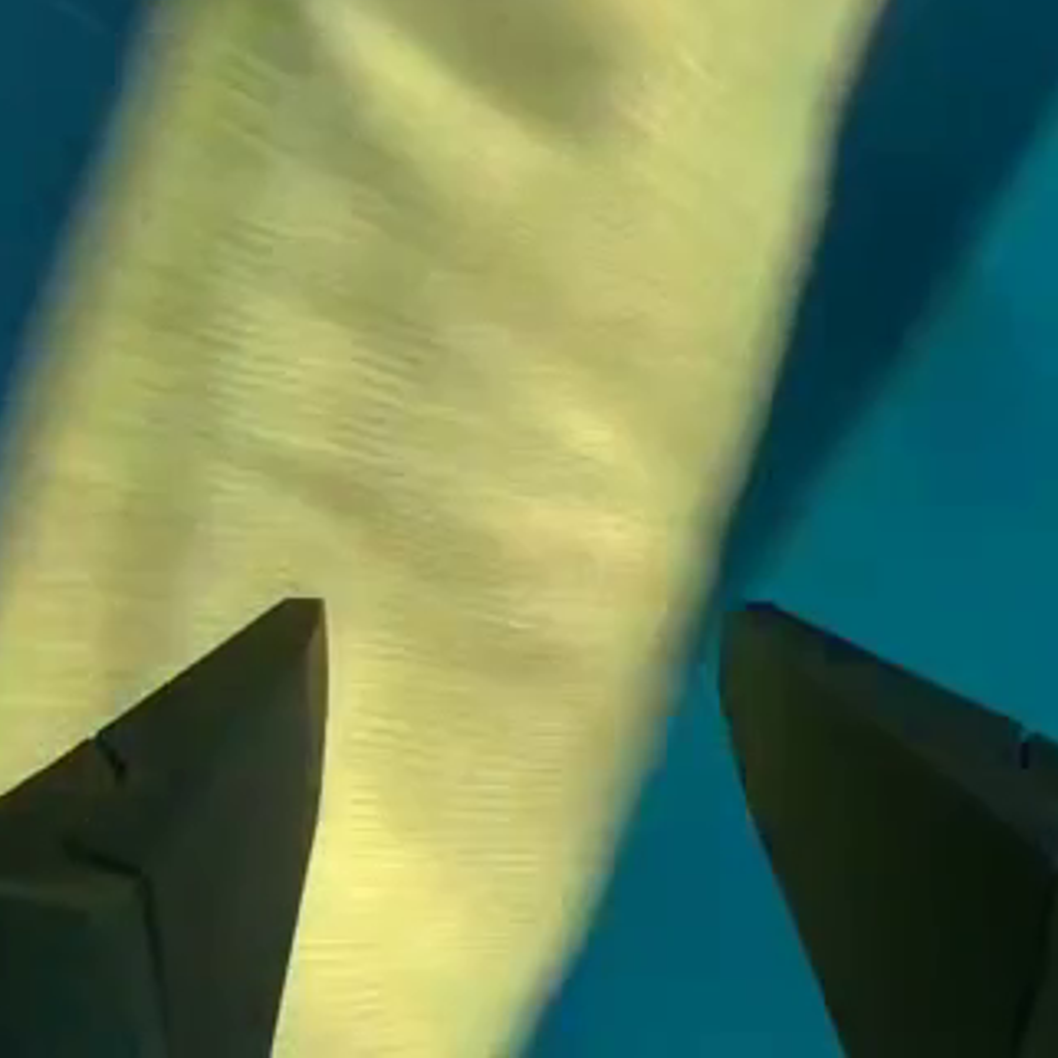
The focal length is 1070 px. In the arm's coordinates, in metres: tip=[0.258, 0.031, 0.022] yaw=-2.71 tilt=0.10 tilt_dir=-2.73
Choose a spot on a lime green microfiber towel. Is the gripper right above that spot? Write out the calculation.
Lime green microfiber towel: pixel (428, 399)
Where the gripper would land: (520, 543)
Gap right in the image ≈ -0.011 m
Gap up in the image ≈ 0.018 m
Image right, in the arm's axes = (cos(yaw), sin(yaw)) = (cos(-2.71), sin(-2.71)) = (-0.908, -0.418)
Image up, in the arm's axes = (-sin(yaw), cos(yaw)) = (0.418, -0.908)
Move = gap right × image right + gap up × image up = -0.011 × (-0.908, -0.418) + 0.018 × (0.418, -0.908) = (0.018, -0.012) m
Goal = tip + move = (0.258, 0.031) + (0.018, -0.012) = (0.276, 0.019) m
Length of the move = √(0.018² + (-0.012)²) = 0.022 m
Lined up (within 0.02 m)? 0.022 ≥ 0.02, so no
